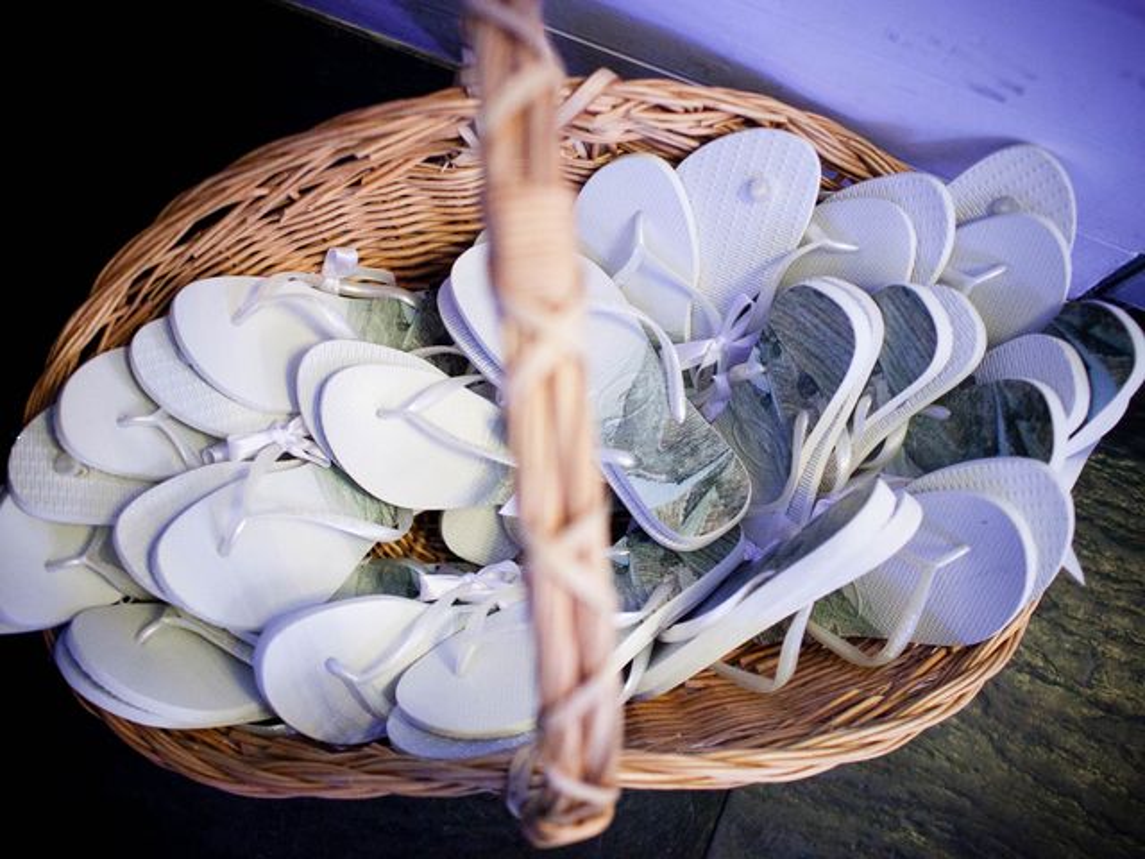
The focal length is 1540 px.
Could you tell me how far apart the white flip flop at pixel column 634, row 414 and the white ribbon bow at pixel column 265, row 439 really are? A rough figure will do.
225 millimetres.
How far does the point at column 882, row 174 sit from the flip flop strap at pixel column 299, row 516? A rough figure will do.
413 millimetres.
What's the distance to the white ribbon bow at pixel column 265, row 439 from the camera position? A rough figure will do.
930 millimetres.
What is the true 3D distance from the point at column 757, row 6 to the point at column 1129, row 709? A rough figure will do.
520 millimetres.
